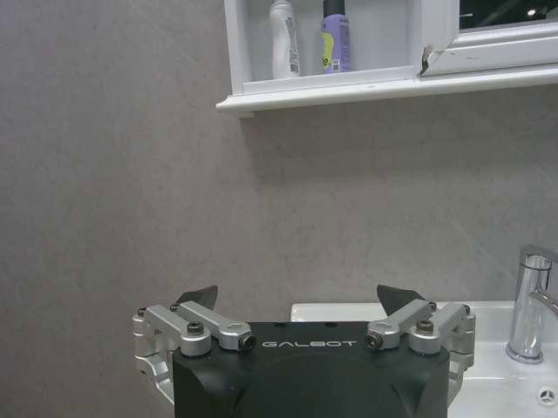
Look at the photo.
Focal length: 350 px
(1) Between the surface at column 504, row 271 and the surface at column 399, row 133, how far is it?
(a) 30.9 cm
(b) 3.0 cm
(c) 14.2 cm
(d) 6.5 cm
Solution: a
(2) Between the surface at column 457, row 214 and the surface at column 404, row 144, how far is it?
(a) 4.5 cm
(b) 8.4 cm
(c) 2.5 cm
(d) 15.5 cm
Solution: d
(3) Between the surface at column 175, row 38 and the surface at column 59, row 104, how far is it?
(a) 25.7 cm
(b) 47.0 cm
Solution: a
